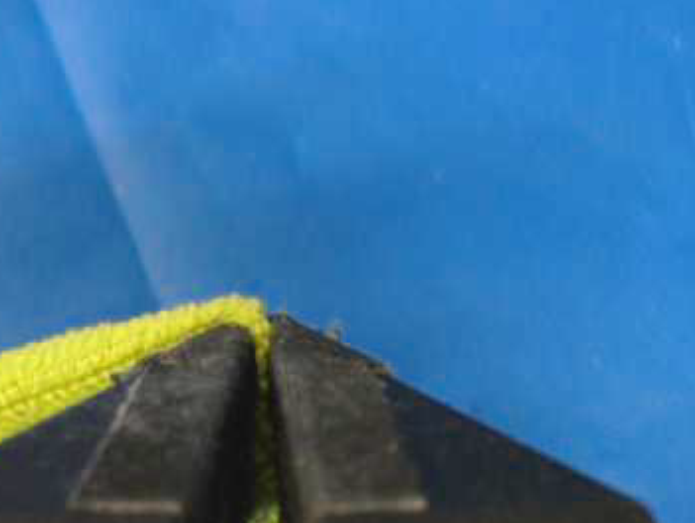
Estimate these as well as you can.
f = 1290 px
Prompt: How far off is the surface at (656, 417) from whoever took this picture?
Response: 25.6 cm

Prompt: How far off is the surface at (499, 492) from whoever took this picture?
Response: 9.2 cm

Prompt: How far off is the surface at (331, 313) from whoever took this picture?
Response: 25.7 cm

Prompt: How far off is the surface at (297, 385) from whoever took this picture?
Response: 12.0 cm

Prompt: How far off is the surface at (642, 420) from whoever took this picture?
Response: 25.6 cm

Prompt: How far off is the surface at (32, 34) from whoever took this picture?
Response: 27.1 cm

